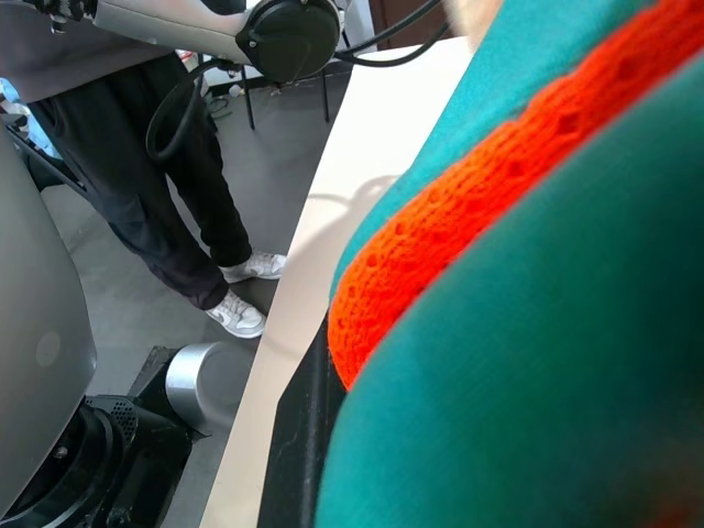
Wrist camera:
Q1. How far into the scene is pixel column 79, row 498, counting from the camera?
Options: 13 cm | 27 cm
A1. 27 cm

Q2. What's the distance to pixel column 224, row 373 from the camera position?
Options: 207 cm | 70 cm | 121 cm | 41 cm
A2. 41 cm

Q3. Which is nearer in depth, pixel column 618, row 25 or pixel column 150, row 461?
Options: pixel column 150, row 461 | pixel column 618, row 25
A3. pixel column 618, row 25

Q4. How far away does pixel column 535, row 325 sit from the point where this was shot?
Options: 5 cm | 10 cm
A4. 5 cm

